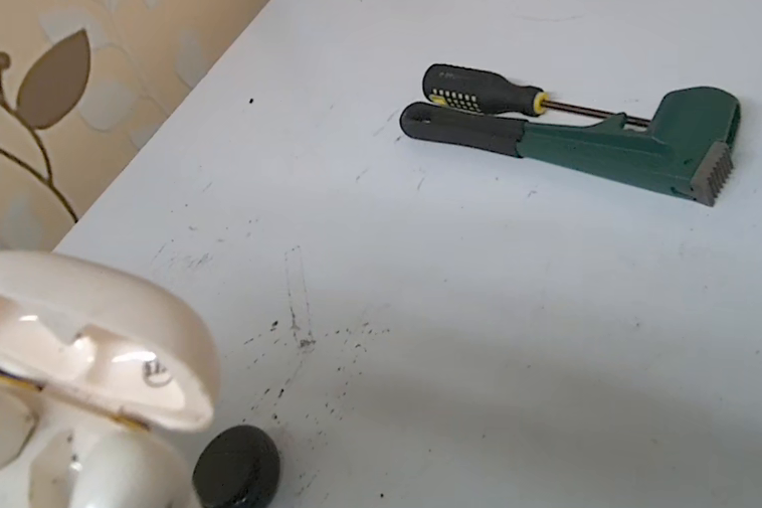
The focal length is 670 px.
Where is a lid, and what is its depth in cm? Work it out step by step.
Position in the image: (67, 322)
Edge pixels: (54, 393), (103, 266)
Span in the image = sqrt((103 - 54)^2 + (393 - 266)^2) = 136 px
Physical span: about 2.3 cm
Depth = focal length * physical span / span in the image = 670 * 2.3 / 136 = 11.3 cm
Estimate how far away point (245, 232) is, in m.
0.514
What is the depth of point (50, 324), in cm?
11.0
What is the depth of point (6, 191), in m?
0.674
